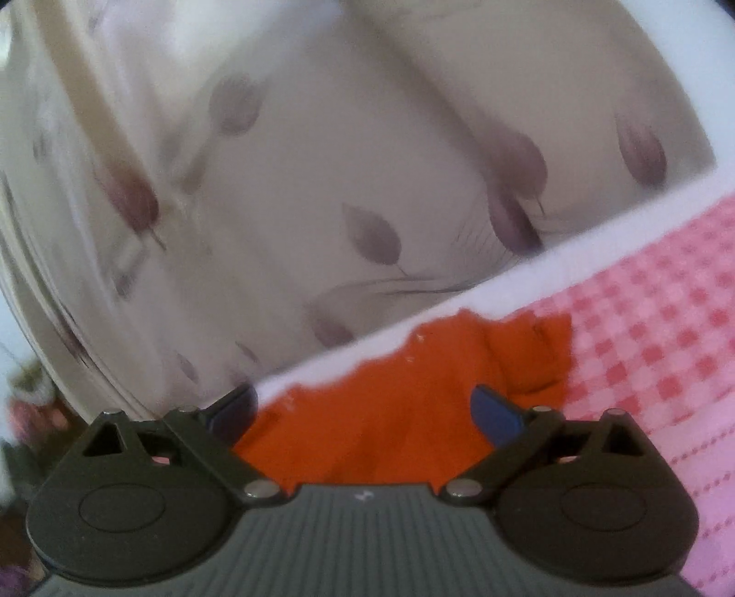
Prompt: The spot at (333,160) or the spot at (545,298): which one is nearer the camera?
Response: The spot at (545,298).

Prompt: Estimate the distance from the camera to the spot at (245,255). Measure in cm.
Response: 44.3cm.

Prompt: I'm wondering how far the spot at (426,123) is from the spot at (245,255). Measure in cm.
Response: About 28.5cm apart.

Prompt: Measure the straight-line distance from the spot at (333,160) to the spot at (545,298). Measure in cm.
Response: It comes to 25.2cm.

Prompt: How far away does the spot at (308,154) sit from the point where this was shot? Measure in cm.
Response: It's 34.9cm away.

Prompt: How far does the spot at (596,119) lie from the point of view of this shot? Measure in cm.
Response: About 22.4cm.

